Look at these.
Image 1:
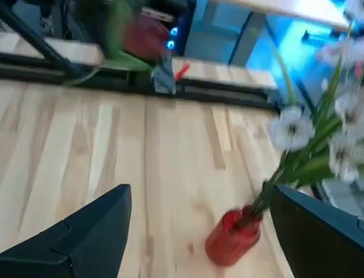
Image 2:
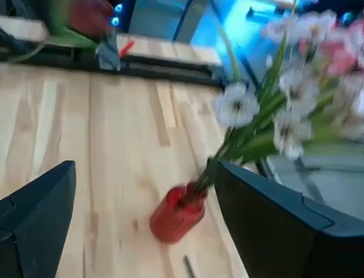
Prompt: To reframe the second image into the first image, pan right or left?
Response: left

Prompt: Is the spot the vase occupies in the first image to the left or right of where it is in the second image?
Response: right

